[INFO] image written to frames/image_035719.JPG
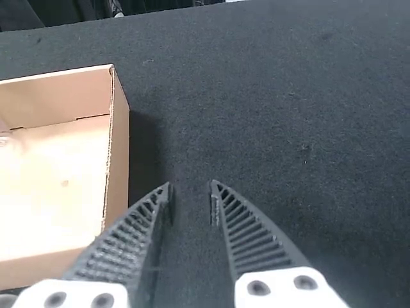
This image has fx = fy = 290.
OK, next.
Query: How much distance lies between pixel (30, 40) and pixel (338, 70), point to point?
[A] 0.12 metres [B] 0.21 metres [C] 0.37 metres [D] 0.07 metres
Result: [C] 0.37 metres
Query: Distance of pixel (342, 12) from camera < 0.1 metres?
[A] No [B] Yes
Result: [A] No
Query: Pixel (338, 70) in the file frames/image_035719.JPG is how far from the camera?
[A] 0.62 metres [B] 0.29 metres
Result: [B] 0.29 metres
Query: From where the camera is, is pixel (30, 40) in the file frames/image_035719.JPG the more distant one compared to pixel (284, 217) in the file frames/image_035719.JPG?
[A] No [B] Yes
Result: [B] Yes
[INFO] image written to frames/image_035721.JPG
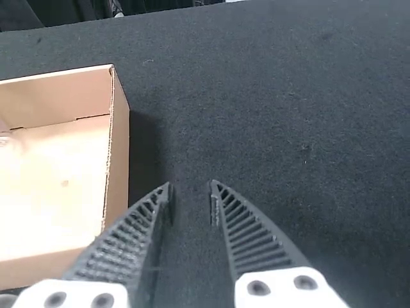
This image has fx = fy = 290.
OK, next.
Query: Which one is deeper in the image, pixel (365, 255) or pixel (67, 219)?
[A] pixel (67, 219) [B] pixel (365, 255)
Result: [A] pixel (67, 219)
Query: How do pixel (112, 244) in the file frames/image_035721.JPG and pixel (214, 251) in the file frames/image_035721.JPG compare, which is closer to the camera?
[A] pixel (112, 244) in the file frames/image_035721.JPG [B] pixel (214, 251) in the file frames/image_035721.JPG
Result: [A] pixel (112, 244) in the file frames/image_035721.JPG
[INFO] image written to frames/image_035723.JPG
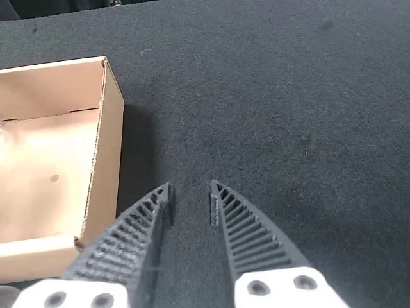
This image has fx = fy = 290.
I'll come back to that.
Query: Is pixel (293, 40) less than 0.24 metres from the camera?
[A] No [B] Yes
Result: [A] No
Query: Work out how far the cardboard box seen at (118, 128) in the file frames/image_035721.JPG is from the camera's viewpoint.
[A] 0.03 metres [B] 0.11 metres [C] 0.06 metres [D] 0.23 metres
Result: [D] 0.23 metres
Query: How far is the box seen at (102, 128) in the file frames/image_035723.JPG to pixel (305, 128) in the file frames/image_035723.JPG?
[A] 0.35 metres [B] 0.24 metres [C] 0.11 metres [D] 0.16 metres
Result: [D] 0.16 metres
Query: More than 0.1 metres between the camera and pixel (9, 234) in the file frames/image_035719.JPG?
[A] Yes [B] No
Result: [A] Yes
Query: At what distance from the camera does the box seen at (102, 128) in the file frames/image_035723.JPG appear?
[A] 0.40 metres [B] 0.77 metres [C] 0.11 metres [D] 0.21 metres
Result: [D] 0.21 metres
